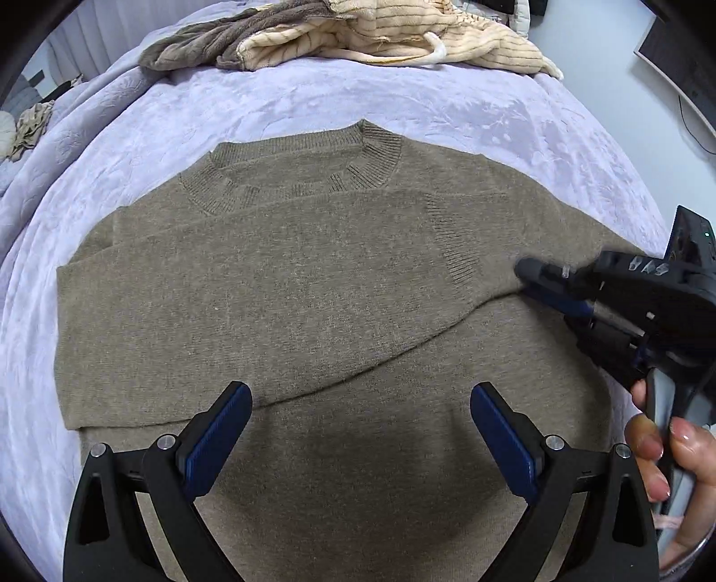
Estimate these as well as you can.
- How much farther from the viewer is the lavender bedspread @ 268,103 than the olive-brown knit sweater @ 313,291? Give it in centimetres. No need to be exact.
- 5 centimeters
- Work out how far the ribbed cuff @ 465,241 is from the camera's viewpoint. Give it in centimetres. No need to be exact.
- 18 centimeters
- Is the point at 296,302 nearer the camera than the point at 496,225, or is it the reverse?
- the point at 296,302
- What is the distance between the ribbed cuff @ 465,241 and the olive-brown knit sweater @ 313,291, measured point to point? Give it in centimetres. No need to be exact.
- 11 centimeters
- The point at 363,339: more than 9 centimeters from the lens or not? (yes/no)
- yes
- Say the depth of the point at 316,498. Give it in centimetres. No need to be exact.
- 12 centimeters
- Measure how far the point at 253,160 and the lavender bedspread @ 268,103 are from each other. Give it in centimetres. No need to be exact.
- 9 centimeters
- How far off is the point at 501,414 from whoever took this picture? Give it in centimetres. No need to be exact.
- 8 centimeters
